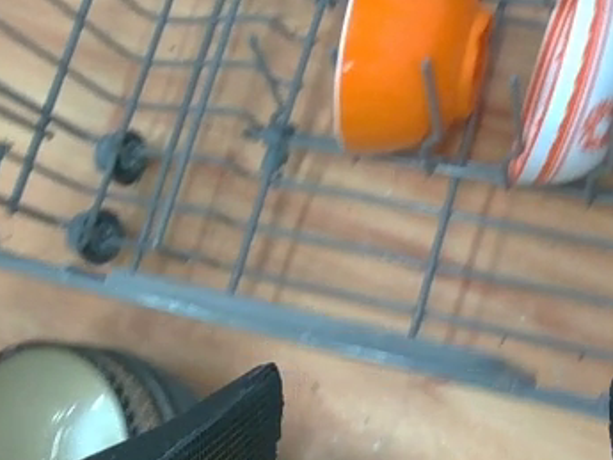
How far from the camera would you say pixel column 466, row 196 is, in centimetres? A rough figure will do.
43

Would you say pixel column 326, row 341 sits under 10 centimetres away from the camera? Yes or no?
no

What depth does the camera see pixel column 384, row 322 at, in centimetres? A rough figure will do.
43

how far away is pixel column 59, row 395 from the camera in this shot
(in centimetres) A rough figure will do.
42

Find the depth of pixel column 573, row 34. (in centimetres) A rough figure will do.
31

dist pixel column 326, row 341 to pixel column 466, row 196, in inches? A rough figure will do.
7

